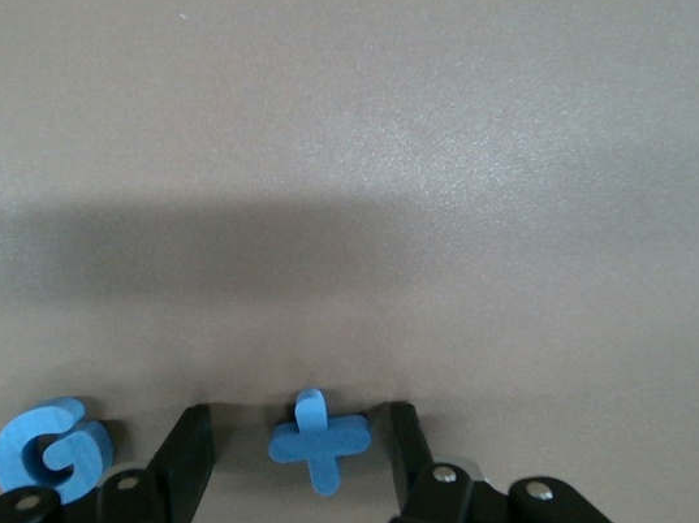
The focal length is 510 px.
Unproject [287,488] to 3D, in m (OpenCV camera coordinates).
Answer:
(-0.019, 0.070, 0.156)

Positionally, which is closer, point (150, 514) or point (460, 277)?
point (150, 514)

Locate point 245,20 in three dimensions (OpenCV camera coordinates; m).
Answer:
(-0.030, -0.069, 0.140)

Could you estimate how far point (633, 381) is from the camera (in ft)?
0.513

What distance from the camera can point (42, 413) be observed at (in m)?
0.144

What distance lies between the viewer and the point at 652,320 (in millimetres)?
154

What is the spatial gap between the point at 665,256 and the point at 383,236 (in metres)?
0.085

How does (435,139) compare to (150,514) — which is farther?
(435,139)

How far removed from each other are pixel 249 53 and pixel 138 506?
0.118m

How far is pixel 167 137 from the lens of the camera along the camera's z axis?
0.143 metres

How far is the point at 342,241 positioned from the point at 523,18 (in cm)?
8.3

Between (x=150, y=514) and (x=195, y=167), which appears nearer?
(x=150, y=514)

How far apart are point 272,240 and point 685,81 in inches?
5.08

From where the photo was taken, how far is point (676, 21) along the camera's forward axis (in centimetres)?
14.5

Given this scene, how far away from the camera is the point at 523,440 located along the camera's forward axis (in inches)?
6.19

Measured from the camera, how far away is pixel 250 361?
15.1 centimetres

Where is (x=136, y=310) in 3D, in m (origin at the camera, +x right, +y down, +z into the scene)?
(-0.064, 0.014, 0.148)

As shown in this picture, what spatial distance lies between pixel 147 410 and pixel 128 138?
82 mm

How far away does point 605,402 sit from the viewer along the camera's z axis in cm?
15.7

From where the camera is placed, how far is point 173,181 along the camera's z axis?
0.475 feet

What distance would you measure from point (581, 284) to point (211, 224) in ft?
0.365
